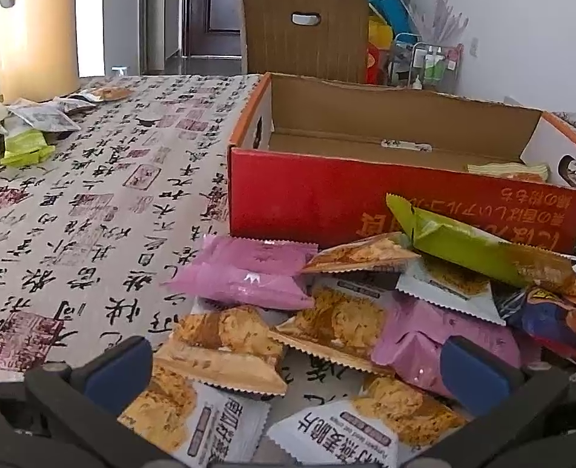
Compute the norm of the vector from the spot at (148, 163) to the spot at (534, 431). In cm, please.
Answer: 39 centimetres
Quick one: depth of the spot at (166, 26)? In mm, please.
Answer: 3731 millimetres
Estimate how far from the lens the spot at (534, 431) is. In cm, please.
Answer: 7 centimetres
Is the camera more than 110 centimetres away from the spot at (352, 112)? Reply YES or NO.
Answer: NO
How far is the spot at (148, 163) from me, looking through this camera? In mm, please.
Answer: 408 millimetres
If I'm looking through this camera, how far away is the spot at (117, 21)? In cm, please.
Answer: 265 centimetres
